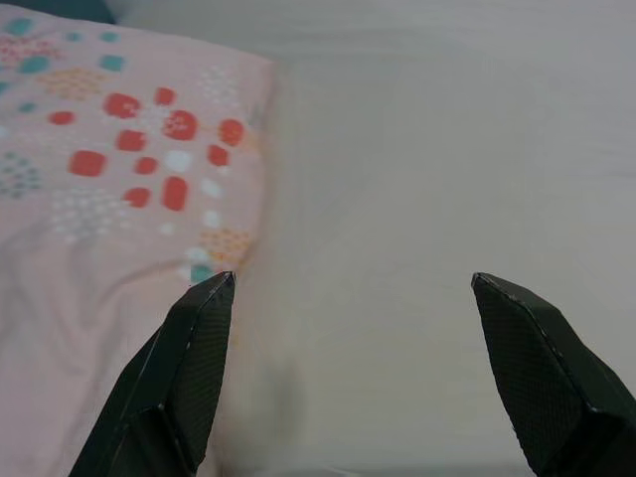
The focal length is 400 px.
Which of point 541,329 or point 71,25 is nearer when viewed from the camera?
point 541,329

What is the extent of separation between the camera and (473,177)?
440mm

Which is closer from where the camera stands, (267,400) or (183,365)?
(183,365)

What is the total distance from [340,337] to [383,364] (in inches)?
1.75

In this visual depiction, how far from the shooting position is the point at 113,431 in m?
0.063

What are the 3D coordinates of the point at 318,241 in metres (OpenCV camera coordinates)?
(-0.004, 0.008, 0.428)

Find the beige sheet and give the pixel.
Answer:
[417, 178]

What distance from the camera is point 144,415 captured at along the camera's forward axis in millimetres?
67

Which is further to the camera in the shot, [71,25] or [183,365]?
[71,25]

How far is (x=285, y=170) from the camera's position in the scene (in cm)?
49.1

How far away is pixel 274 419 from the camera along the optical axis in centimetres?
33.5

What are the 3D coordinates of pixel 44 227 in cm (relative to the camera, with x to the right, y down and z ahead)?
(-22.4, -0.6, 32.7)

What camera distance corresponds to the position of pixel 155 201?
14.30 inches

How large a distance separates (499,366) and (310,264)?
320 millimetres

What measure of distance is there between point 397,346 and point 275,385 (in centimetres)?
11.1

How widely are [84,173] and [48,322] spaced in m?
0.136

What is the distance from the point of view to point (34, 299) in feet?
0.979

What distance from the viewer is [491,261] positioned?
0.379 m
